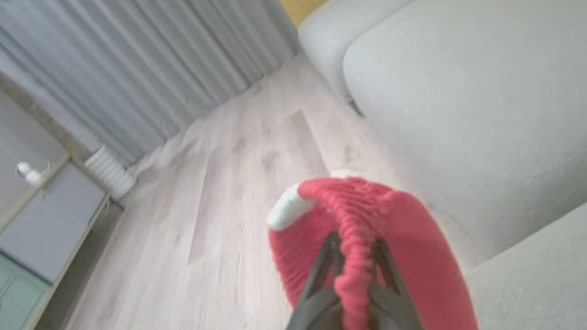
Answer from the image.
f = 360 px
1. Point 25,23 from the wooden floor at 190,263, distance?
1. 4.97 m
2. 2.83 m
2.
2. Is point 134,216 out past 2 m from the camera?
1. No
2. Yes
2.
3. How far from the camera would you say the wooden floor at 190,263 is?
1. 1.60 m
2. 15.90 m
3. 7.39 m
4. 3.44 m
1.
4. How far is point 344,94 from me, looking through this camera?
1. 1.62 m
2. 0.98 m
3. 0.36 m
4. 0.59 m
1.
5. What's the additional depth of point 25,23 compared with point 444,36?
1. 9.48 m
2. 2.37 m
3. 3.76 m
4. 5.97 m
2.
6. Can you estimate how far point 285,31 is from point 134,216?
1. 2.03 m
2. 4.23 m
1.
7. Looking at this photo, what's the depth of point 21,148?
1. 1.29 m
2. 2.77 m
2.
